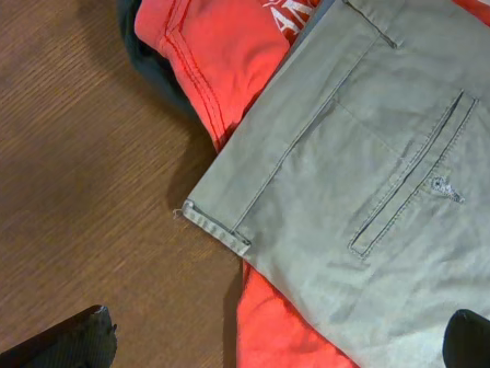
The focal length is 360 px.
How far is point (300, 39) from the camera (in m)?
0.230
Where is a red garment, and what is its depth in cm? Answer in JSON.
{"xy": [224, 59], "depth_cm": 21.3}
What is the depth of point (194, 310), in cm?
24.6
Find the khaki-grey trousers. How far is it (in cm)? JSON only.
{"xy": [415, 187], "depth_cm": 23.8}
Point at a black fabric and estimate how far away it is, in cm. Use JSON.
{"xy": [149, 64], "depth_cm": 21.3}
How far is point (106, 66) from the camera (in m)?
0.257
